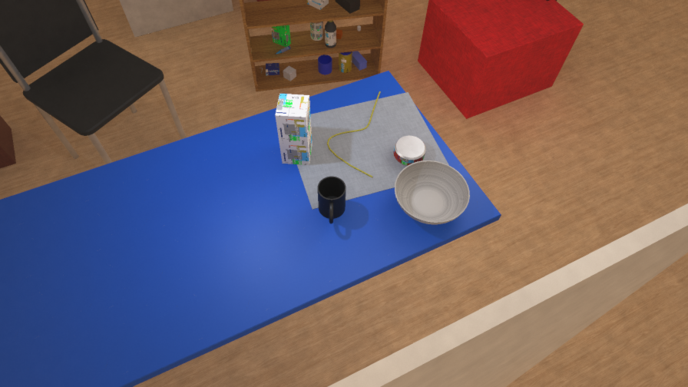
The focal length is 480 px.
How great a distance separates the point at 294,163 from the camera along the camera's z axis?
4.241 feet

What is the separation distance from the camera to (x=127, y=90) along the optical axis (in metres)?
2.016

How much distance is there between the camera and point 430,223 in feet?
3.750

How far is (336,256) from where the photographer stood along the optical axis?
1.144m

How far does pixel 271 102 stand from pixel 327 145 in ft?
4.559

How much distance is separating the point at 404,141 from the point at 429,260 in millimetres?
941

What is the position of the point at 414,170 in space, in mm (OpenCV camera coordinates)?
(184, -59, 1248)

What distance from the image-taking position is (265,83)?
8.815 feet

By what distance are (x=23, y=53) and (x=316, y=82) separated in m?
1.377

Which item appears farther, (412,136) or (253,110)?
(253,110)

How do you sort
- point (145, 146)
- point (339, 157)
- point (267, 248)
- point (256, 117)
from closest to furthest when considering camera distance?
point (267, 248) → point (339, 157) → point (256, 117) → point (145, 146)

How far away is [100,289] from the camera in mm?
1087

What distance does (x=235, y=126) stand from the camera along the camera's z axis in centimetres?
136.8

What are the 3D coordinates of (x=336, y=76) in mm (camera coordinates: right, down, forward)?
(-42, -669, 2728)

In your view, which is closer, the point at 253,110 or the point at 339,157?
the point at 339,157

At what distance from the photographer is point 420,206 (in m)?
1.223

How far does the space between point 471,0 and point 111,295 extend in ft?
7.216
